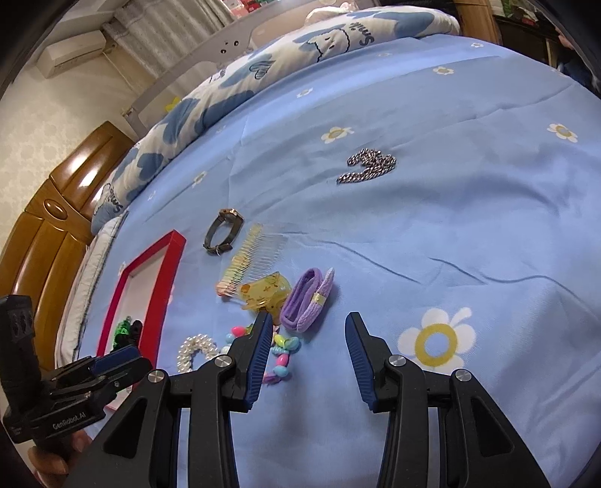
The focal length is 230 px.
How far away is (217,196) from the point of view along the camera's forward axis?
14.09 inches

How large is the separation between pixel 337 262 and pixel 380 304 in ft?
0.166

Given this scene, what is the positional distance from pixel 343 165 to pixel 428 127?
0.122m

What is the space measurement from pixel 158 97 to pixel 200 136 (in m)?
1.008

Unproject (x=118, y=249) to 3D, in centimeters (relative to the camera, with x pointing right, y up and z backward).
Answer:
(-61.5, 2.7, -57.8)

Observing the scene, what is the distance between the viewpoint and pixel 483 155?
158mm

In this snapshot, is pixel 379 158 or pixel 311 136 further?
pixel 311 136

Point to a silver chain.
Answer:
[370, 165]

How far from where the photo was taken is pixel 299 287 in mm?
167

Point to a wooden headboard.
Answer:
(49, 225)

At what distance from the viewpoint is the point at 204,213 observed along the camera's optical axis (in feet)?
1.154

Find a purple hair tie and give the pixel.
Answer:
(306, 298)

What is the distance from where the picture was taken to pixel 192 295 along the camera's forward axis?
25.0 cm

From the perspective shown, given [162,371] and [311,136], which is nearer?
[162,371]

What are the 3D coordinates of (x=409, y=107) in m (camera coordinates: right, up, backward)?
(0.151, 0.218, -0.260)

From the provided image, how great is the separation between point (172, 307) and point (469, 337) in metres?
0.308

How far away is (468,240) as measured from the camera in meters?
0.132

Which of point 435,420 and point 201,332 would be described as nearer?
point 435,420

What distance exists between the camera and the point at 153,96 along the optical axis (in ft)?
3.574

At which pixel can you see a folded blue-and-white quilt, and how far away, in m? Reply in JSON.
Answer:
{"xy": [233, 86], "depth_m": 0.636}

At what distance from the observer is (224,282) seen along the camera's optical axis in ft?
0.723
